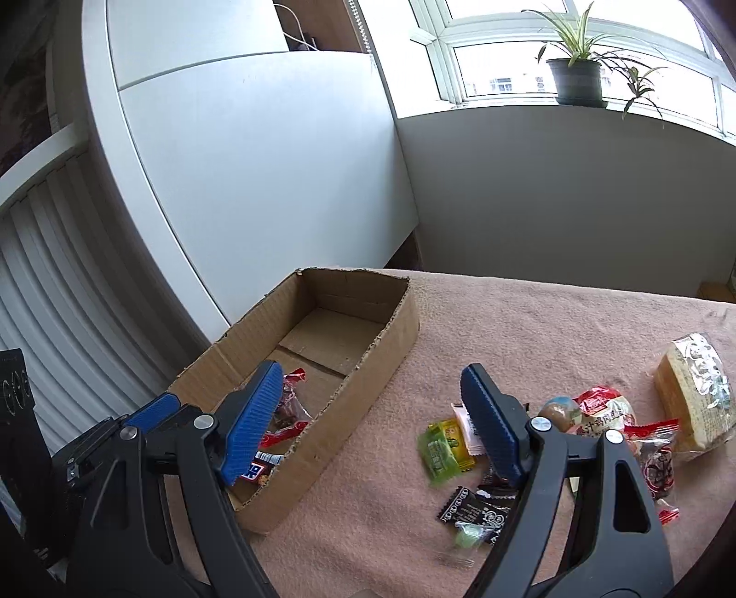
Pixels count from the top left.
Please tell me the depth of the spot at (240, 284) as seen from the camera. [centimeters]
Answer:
36.2 centimeters
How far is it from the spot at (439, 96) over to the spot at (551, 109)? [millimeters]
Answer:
819 millimeters
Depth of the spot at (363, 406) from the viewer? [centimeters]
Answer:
21.9 centimeters
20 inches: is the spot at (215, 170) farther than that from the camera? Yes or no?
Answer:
No
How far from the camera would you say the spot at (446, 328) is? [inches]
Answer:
11.2 inches
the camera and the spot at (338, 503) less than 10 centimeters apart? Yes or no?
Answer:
No
